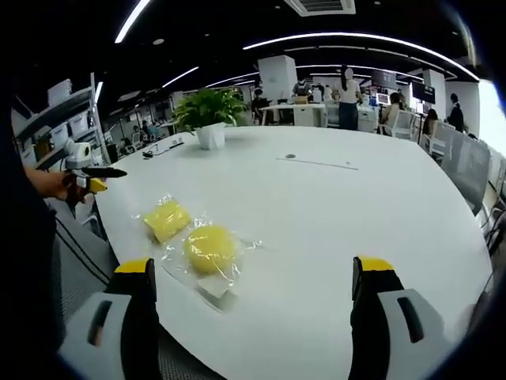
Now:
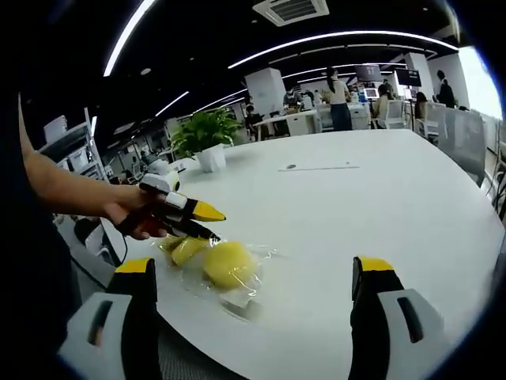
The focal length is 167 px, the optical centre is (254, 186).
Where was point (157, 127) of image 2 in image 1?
[162, 98]
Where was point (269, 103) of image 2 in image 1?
[278, 89]
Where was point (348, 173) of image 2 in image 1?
[347, 173]
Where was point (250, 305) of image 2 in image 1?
[226, 295]
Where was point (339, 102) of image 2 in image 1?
[349, 101]
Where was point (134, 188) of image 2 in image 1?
moved
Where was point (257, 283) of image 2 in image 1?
[235, 274]
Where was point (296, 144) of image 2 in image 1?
[300, 135]
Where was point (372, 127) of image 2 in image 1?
[378, 132]
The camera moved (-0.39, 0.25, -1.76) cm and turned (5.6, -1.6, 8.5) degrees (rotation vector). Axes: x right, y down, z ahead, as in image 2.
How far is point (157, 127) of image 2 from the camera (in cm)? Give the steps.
In image 1: (162, 98)
Lens distortion: too large to triangulate
Depth by eye ≈ 544.4 cm
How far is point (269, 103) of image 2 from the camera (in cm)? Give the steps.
In image 1: (278, 89)
Lens distortion: too large to triangulate
Depth by eye ≈ 514.7 cm
